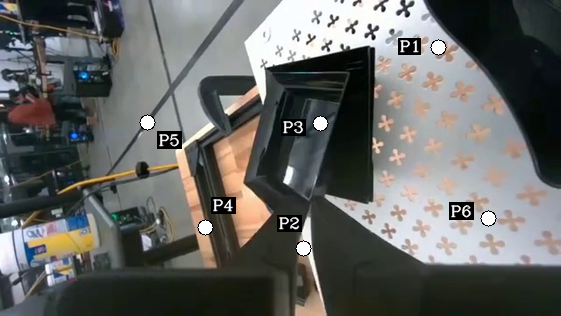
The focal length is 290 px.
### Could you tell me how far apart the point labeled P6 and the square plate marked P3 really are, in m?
0.073 m

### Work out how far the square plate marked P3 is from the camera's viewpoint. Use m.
0.126 m

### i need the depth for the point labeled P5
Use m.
3.323 m

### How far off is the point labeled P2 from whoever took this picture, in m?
0.381 m

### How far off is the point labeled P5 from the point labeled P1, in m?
3.606 m

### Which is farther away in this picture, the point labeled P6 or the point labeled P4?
The point labeled P4

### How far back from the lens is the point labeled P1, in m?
0.106 m

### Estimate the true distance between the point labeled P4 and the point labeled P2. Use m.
0.291 m

